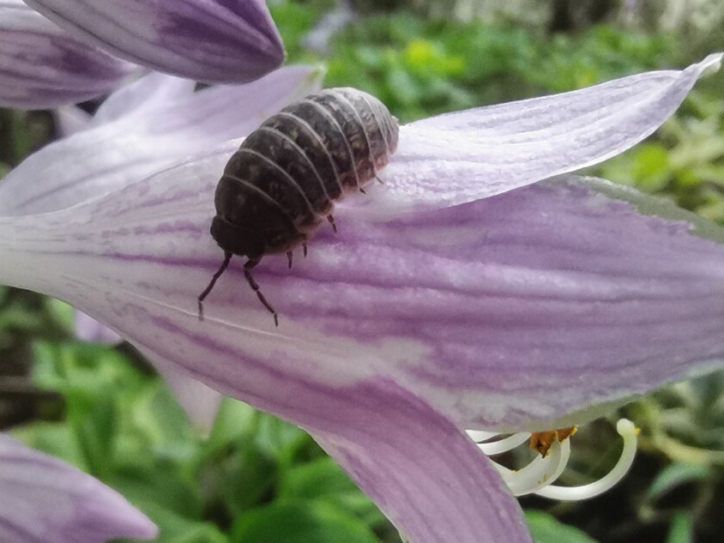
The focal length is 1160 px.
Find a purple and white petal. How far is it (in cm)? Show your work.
Position in the image: (523, 140)
Edge pixels: (348, 202), (720, 60)
Size in pixels = sqrt((720 - 348)**2 + (202 - 60)**2) = 398 px
Actual size ~ 2.0 cm
Depth = focal length * actual size / size in pixels = 1160 * 2.0 / 398 = 5.8 cm
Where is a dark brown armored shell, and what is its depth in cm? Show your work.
Position in the image: (298, 175)
Edge pixels: (198, 298), (377, 99)
Size in pixels = sqrt((377 - 198)**2 + (298 - 99)**2) = 268 px
Actual size ~ 1.3 cm
Depth = focal length * actual size / size in pixels = 1160 * 1.3 / 268 = 5.6 cm
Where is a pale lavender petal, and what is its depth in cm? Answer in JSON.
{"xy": [437, 296], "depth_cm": 5.7}
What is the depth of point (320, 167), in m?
0.056
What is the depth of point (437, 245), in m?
0.057
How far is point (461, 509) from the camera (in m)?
0.056
